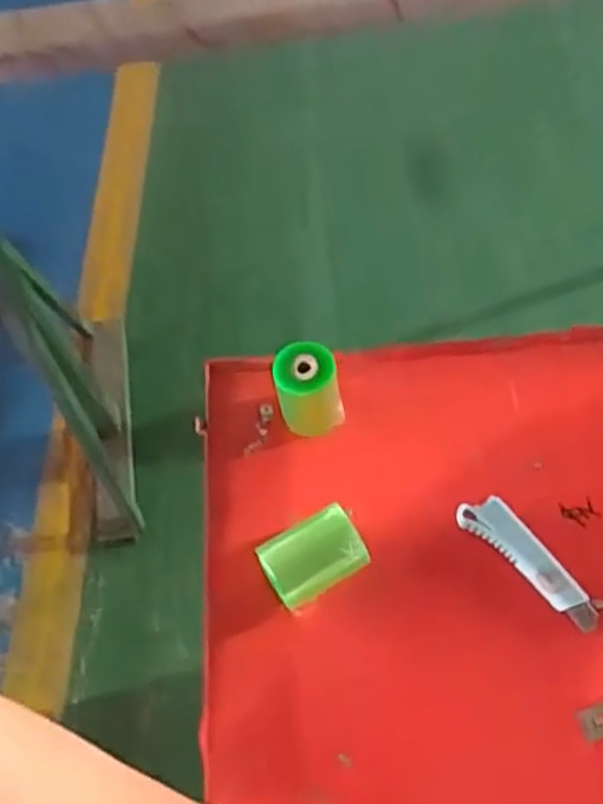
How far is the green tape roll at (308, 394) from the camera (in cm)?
74.2
